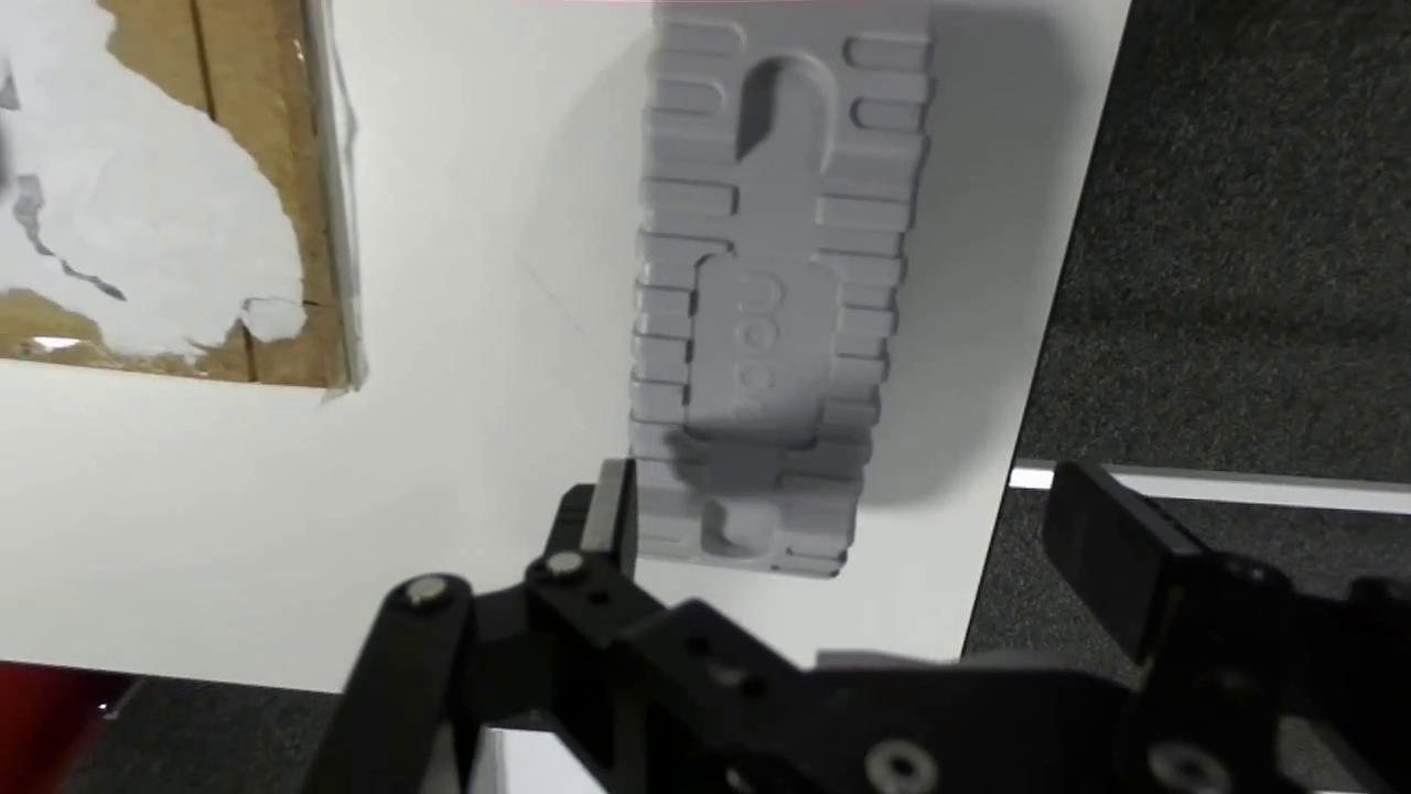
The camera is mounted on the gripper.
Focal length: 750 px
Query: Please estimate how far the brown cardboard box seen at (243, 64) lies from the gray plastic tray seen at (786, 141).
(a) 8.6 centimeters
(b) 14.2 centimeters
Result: b
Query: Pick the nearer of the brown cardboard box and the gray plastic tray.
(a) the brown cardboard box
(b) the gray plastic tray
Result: b
